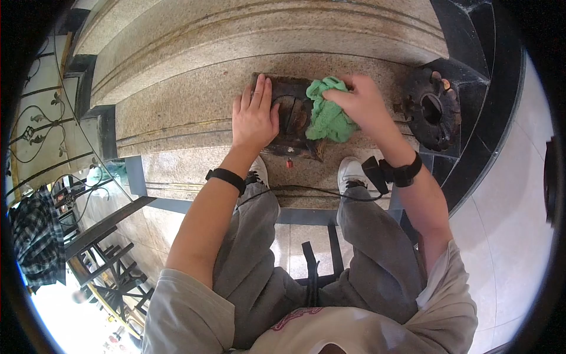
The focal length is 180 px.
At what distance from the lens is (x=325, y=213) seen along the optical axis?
89.4 centimetres

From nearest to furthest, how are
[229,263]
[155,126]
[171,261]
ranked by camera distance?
[171,261]
[229,263]
[155,126]

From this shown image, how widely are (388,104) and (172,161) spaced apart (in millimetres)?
884

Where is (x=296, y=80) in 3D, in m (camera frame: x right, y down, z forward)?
(0.030, -0.232, 0.364)

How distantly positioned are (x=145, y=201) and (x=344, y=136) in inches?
44.42

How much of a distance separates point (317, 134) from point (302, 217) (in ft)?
2.204

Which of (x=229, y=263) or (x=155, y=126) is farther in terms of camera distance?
(x=155, y=126)

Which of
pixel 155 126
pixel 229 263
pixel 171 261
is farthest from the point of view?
pixel 155 126

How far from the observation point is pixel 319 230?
93.8cm

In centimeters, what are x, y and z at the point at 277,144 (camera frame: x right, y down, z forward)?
(-1.3, -8.8, 40.8)

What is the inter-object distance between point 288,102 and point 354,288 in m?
0.403

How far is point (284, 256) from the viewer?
102.0 cm

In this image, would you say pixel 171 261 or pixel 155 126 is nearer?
pixel 171 261

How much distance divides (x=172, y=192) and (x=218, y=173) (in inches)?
24.88

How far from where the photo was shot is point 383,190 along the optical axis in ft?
0.980

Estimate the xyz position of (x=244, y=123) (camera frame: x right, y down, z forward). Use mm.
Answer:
(-77, -116, 340)

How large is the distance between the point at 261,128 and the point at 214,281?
0.282m

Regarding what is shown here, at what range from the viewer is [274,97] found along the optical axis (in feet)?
1.259

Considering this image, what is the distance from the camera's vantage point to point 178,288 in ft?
0.529

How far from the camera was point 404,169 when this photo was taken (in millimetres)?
232

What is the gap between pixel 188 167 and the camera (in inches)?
28.71

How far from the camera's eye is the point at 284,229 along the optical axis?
973 mm
